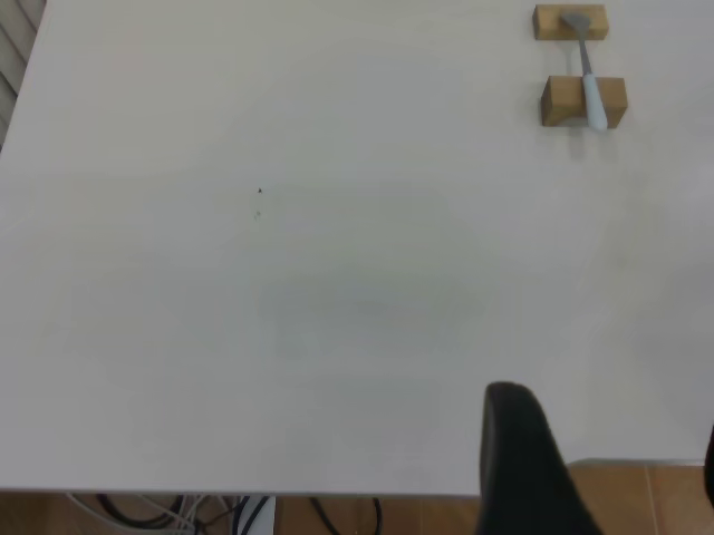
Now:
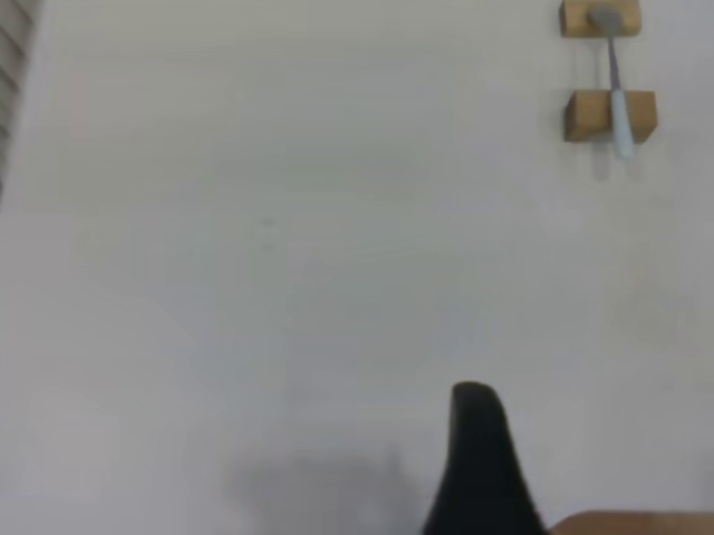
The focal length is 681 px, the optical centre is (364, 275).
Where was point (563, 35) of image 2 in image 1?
[536, 37]
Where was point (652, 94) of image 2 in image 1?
[621, 80]
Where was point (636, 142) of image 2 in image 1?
[609, 121]
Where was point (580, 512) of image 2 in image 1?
[571, 465]
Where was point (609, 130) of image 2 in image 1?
[583, 111]
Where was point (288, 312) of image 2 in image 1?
[274, 277]
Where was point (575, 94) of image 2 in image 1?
[549, 79]
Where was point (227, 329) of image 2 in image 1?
[212, 292]
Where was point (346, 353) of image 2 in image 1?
[332, 315]
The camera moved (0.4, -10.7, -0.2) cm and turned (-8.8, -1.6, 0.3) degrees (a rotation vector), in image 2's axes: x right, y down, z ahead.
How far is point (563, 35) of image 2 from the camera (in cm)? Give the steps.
Match in image 1: (536, 37)
Lens distortion: small
With the camera's turn undone = (536, 37) rotated by (8.8, 1.6, -0.3) degrees = (568, -92)
Shift in y = -92 - 35 = -127 px
Pixels from centre = -92 - 275 = -367 px
Depth = (focal length * move down - pixels from centre * move ahead) / shift = (681 * (-10.7) - (-367) * (-0.2)) / (-127) = (-7286.7 - 73.4) / (-127) = -7360.1 / (-127) = 58.0 cm
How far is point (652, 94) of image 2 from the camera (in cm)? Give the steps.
Match in image 1: (621, 80)
Lens distortion: small
With the camera's turn undone = (621, 80) rotated by (8.8, 1.6, -0.3) degrees = (658, -44)
Shift in y = -44 - 94 = -138 px
Pixels from centre = -44 - 275 = -319 px
Depth = (focal length * move down - pixels from centre * move ahead) / shift = (681 * (-10.7) - (-319) * (-0.2)) / (-138) = (-7286.7 - 63.8) / (-138) = -7350.5 / (-138) = 53.3 cm
